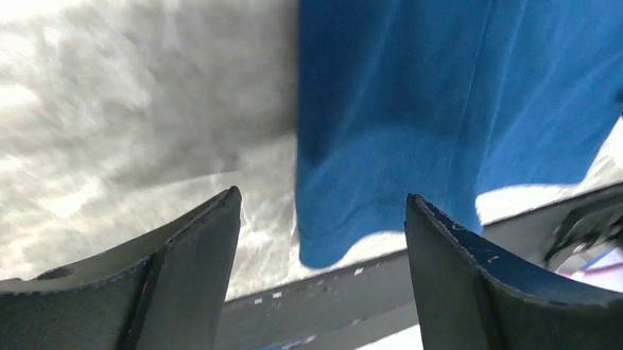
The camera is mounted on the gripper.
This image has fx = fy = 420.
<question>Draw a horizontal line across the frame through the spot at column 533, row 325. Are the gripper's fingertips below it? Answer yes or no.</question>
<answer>No</answer>
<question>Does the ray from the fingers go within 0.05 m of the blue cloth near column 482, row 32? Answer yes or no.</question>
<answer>No</answer>
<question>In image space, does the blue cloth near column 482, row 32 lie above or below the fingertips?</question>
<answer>Above</answer>
